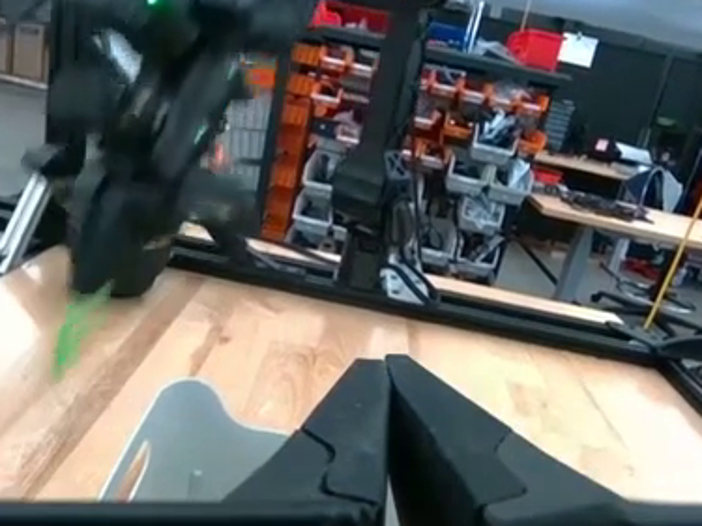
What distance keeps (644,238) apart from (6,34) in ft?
16.52

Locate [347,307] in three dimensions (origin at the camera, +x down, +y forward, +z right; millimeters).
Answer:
(52, 698, -5)

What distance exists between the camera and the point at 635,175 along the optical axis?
3366 millimetres

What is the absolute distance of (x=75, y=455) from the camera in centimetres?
37.2

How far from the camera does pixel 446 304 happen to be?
2.418ft

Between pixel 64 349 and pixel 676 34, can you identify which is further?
pixel 676 34

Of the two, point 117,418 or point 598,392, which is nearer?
point 117,418

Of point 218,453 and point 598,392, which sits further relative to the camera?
point 598,392

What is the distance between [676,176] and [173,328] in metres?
3.60

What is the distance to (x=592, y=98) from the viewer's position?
11.799 ft

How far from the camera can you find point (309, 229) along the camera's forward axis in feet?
7.71

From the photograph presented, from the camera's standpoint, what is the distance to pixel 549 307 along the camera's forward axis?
0.82 m

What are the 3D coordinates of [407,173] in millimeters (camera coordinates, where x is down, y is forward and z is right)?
(-99, 675, 61)

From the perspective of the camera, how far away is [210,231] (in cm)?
69.9

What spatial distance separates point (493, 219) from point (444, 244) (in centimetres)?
19.9

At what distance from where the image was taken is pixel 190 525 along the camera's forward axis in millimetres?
34

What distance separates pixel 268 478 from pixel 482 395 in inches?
20.86
